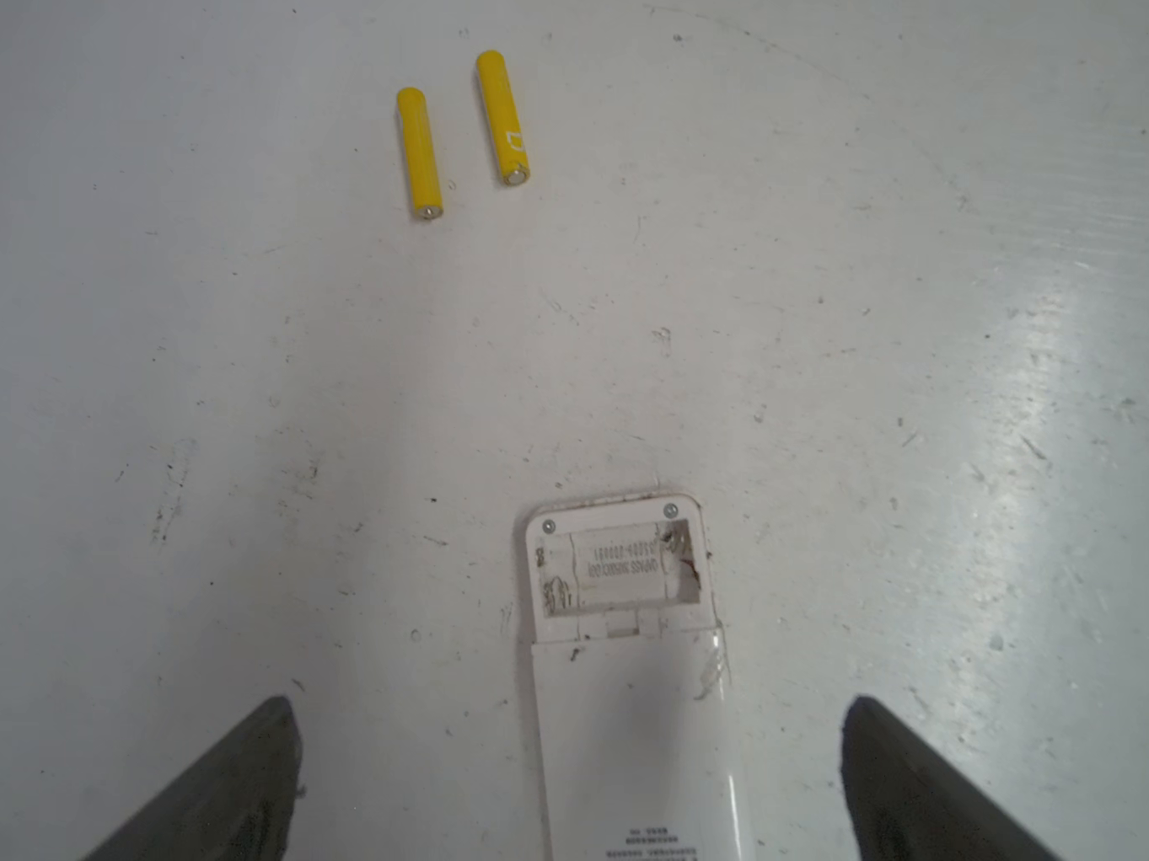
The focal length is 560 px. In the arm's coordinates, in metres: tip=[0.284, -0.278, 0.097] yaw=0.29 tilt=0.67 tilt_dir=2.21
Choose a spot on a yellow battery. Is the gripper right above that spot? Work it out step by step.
Yellow battery: at (494, 72)
Spot straight below the gripper: (620, 630)
Gap right in the image: about -0.037 m
Gap up in the image: about 0.171 m
Image right, in the arm's axes = (cos(yaw), sin(yaw)) = (cos(0.29), sin(0.29)) = (0.958, 0.286)
Image up, in the arm's axes = (-sin(yaw), cos(yaw)) = (-0.286, 0.958)
Move = gap right * image right + gap up * image up = -0.037 * (0.958, 0.286) + 0.171 * (-0.286, 0.958) = (-0.084, 0.153) m
New position = tip + move = (0.284, -0.278) + (-0.084, 0.153) = (0.200, -0.125) m
Distance to move = sqrt((-0.084)^2 + 0.153^2) = 0.175 m
Lined up (within 0.02 m)? 0.175 >= 0.02, so no
